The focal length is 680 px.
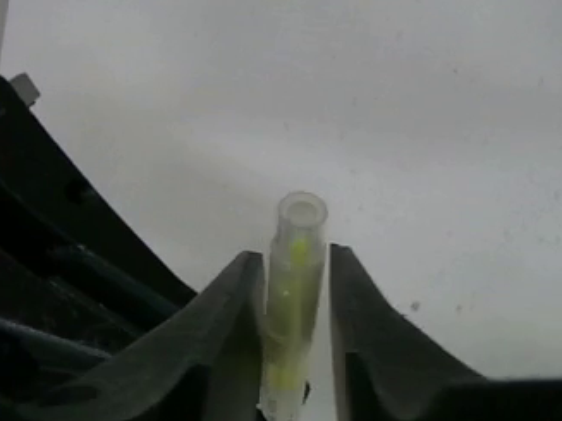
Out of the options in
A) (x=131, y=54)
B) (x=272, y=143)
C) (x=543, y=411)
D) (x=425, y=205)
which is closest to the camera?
(x=543, y=411)

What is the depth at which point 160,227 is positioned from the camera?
1.573 ft

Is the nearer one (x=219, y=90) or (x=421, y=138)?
(x=421, y=138)

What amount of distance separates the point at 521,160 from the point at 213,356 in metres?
0.226

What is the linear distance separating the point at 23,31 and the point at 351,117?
42.1 cm

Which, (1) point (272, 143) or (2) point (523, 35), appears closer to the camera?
(2) point (523, 35)

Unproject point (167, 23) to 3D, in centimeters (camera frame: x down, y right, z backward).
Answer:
(-13.2, -8.0, -47.8)

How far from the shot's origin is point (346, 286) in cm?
11.8

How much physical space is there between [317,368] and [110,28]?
31.7cm

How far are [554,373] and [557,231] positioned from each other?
0.059 m

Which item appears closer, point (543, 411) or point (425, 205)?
point (543, 411)

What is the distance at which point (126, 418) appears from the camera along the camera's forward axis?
0.063 m

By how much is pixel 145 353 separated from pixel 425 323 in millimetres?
250

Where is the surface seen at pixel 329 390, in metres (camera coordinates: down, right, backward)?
(0.096, 0.026, -0.365)

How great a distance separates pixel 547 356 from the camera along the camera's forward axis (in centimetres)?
28.0

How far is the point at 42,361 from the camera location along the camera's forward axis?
0.566 ft

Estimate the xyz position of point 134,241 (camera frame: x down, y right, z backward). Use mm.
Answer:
(8, -38, -182)

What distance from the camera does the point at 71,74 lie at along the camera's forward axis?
22.68 inches

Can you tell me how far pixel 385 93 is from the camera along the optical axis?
0.340 metres

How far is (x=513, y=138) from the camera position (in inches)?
11.47

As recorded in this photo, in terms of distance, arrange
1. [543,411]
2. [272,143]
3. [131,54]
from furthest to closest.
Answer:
1. [131,54]
2. [272,143]
3. [543,411]

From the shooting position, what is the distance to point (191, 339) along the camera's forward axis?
0.315 ft

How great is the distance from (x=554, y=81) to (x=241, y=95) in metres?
0.200
